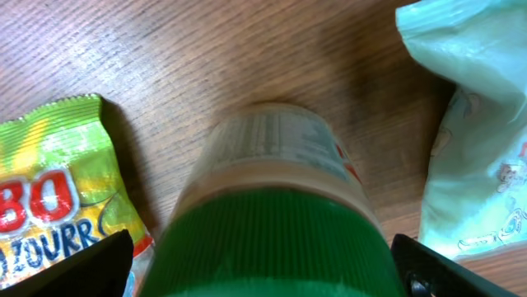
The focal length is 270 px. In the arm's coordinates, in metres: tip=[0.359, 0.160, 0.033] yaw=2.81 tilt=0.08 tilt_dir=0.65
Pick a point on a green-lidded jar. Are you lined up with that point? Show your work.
Green-lidded jar: pixel (269, 240)
Spot straight below the gripper: (265, 172)
Gap right in the image: about 0.004 m
Gap up in the image: about 0.032 m, ignoring height (the point only appears below the landing spot because of the viewpoint)
Image right, in the arm's axes = (cos(yaw), sin(yaw)) = (cos(2.81), sin(2.81)) = (-0.946, 0.326)
Image up, in the arm's axes = (-sin(yaw), cos(yaw)) = (-0.326, -0.946)
Move = gap right * image right + gap up * image up = 0.004 * (-0.946, 0.326) + 0.032 * (-0.326, -0.946) = (-0.014, -0.029) m
New position = tip + move = (0.359, 0.160) + (-0.014, -0.029) = (0.345, 0.131) m
Distance to move = sqrt((-0.014)^2 + (-0.029)^2) = 0.032 m
Lined up (within 0.02 m)? 0.032 >= 0.02, so no
